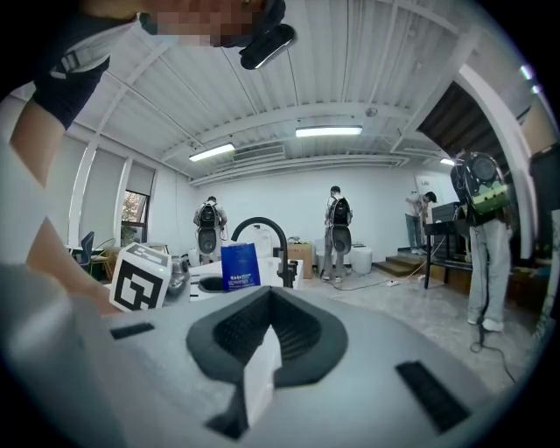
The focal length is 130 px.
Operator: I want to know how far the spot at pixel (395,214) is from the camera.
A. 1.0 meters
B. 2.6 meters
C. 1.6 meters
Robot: B.
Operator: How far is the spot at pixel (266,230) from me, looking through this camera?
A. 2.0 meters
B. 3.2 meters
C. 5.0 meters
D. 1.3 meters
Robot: B.
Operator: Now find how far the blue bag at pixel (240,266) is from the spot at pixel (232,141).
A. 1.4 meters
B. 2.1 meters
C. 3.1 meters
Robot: C.
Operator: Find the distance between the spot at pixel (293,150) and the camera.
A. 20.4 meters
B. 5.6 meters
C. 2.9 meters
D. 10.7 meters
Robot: C.
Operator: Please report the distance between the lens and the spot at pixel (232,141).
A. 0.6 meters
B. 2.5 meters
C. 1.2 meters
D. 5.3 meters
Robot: B.
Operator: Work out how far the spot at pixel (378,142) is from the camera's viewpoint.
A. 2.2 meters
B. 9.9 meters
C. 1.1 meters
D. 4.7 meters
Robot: A.
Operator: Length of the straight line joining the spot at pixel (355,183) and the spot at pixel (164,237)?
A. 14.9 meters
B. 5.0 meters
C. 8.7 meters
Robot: B.
